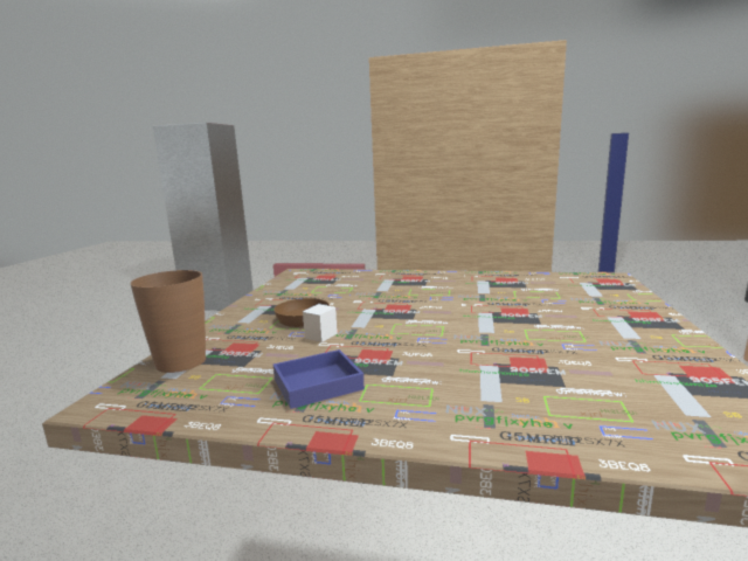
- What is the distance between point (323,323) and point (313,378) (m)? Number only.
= 0.11
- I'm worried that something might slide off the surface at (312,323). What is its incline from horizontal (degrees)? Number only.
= 90
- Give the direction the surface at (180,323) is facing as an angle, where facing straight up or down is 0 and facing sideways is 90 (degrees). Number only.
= 85
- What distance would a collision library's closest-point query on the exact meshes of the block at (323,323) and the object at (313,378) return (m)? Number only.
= 0.07
